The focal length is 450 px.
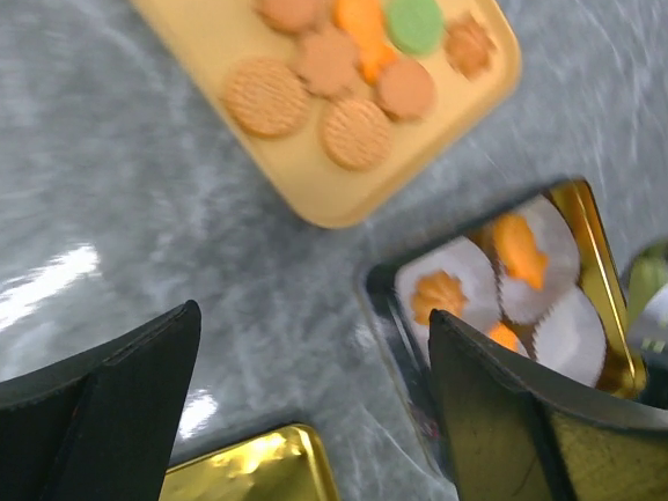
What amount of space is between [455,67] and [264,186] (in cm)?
17.0

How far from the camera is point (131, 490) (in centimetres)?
9.9

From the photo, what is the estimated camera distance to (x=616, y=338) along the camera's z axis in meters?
0.349

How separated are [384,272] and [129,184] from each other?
0.157 metres

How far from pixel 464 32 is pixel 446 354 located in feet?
0.933

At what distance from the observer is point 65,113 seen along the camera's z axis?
246mm

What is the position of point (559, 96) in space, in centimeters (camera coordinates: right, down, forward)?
(18.7, -12.8, 37.8)

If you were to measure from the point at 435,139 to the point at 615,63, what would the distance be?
21.0 cm

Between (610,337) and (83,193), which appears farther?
(610,337)

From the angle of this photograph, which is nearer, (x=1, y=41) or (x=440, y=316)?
(x=440, y=316)

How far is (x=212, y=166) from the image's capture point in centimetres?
27.4

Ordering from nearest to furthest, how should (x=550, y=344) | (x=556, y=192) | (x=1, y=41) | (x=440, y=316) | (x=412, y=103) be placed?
(x=440, y=316)
(x=1, y=41)
(x=412, y=103)
(x=556, y=192)
(x=550, y=344)

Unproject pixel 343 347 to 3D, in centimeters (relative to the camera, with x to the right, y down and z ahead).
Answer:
(0.6, 6.5, 30.3)

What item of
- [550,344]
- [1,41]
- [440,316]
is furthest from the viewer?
[550,344]

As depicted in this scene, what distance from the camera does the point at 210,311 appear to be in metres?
0.272

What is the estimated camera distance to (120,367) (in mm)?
94

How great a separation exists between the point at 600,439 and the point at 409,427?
287mm

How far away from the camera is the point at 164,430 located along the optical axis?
0.387ft

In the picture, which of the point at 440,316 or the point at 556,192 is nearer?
the point at 440,316

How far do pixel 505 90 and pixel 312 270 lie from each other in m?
0.201

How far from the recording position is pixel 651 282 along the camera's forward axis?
0.191 m

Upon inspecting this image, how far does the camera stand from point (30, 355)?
0.777 ft

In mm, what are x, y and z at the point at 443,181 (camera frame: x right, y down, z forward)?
(81, -51, 334)
